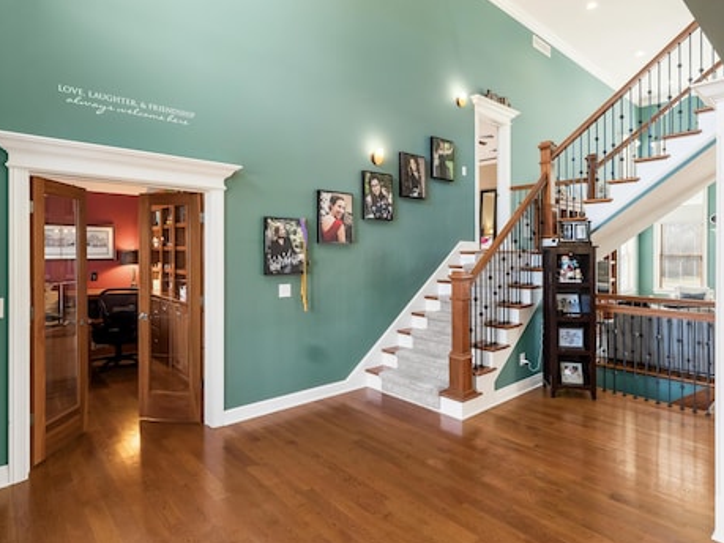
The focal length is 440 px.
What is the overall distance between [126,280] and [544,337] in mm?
6216

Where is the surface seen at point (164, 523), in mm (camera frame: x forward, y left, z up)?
(2575, 1118, -1429)

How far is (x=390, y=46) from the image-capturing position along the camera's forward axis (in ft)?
17.0

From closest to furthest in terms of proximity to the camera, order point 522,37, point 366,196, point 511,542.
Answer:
point 511,542 < point 366,196 < point 522,37

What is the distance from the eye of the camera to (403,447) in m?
3.49

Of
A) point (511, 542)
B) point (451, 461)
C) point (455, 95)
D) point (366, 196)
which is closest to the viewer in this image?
point (511, 542)

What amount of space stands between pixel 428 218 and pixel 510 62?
127 inches

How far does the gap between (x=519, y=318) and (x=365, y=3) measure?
155 inches

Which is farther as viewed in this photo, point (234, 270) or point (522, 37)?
point (522, 37)

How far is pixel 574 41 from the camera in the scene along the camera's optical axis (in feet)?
26.0

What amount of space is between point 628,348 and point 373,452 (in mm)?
5125

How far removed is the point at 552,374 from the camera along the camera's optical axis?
4578 mm

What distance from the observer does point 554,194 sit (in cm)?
561

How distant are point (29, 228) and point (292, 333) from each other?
2291mm

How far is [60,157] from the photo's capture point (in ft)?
10.2

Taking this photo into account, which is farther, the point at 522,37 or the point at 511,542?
the point at 522,37

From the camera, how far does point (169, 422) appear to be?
13.4 feet

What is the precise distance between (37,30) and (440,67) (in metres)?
4.42

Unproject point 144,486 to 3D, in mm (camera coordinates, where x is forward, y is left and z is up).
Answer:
(2966, 1424, -1410)

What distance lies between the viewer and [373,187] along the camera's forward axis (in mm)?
4993

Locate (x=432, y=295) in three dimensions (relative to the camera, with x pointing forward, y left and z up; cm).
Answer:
(554, -91, -30)

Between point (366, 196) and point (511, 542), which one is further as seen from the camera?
point (366, 196)

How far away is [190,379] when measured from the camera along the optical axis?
4031 millimetres
